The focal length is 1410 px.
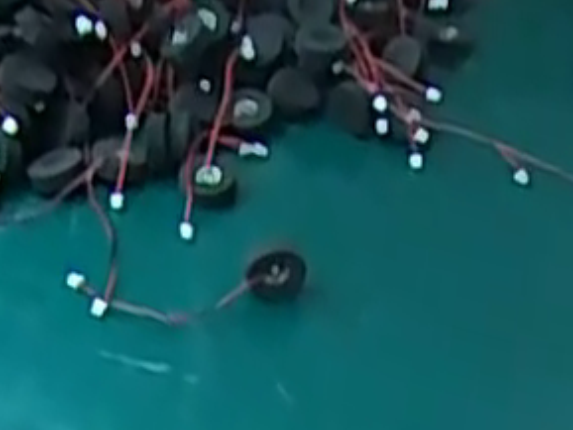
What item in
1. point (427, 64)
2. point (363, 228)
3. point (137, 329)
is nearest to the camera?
point (137, 329)

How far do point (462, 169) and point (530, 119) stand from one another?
68mm

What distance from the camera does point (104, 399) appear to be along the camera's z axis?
0.444m

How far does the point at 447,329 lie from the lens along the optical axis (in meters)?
0.479

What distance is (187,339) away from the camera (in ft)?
1.529

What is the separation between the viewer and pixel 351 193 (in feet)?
1.788

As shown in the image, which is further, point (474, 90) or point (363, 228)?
point (474, 90)

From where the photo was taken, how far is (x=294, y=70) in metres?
0.576

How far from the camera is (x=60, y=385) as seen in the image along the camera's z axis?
0.447 m

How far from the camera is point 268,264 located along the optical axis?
1.578 ft

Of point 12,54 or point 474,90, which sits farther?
point 474,90

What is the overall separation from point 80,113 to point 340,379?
15.7cm

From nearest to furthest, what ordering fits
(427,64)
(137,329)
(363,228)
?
1. (137,329)
2. (363,228)
3. (427,64)

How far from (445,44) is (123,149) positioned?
16.4 centimetres

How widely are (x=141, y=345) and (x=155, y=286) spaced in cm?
2.9

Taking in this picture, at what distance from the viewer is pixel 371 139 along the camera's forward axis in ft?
1.862

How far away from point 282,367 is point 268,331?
2.1cm

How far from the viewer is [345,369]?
18.09 inches

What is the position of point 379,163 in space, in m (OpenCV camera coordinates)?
(0.037, -0.021, 0.560)

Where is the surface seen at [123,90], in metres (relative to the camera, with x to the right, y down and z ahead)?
(-0.063, -0.049, 0.555)

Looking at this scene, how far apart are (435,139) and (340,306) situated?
10.2 centimetres

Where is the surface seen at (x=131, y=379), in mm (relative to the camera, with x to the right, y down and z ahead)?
(-49, 52, 453)

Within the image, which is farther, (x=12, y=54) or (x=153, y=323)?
(x=12, y=54)
